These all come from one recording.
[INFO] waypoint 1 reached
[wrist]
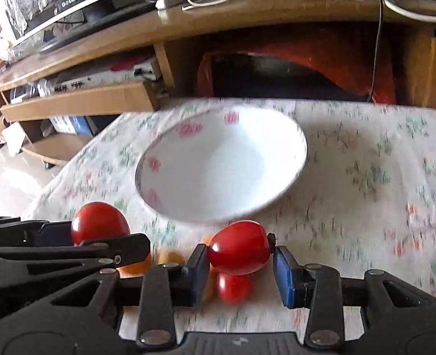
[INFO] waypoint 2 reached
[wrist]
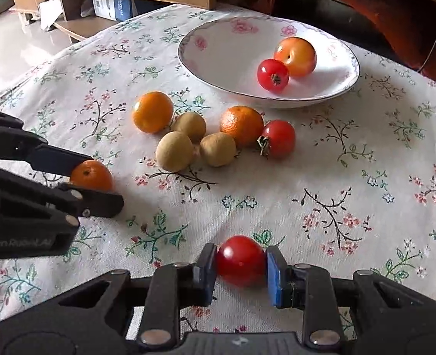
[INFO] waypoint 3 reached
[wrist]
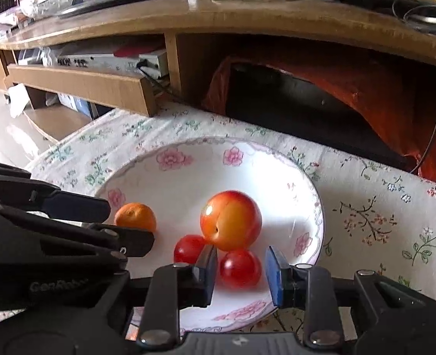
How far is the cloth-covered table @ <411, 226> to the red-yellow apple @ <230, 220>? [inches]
6.3
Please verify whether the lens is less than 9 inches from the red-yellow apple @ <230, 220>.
Yes
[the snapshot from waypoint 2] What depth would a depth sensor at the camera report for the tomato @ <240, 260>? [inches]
5.1
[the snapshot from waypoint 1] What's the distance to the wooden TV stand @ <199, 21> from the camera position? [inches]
14.2
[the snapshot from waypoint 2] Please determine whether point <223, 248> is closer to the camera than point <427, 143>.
Yes
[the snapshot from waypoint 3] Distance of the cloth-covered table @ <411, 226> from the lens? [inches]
8.1
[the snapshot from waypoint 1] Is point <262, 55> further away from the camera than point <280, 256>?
Yes
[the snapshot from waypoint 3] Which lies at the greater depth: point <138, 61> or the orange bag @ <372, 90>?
point <138, 61>
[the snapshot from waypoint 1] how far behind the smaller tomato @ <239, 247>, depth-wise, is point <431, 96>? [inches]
6.2
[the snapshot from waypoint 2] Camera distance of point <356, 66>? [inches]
9.8
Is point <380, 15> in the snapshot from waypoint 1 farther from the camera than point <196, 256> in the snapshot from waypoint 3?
Yes
